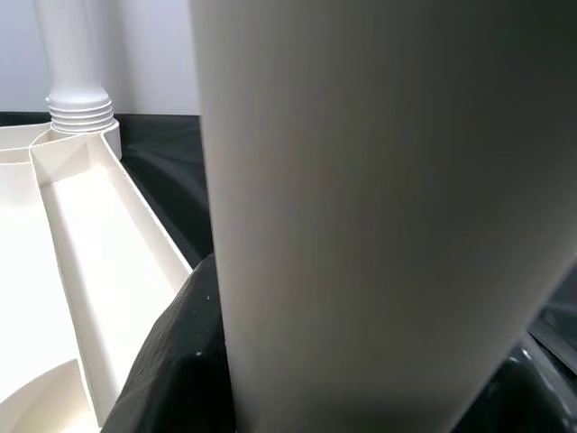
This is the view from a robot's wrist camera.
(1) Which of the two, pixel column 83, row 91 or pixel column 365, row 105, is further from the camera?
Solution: Pixel column 83, row 91
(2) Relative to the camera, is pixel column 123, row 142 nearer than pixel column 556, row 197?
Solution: No
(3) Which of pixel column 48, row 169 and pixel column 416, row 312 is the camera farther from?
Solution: Pixel column 48, row 169
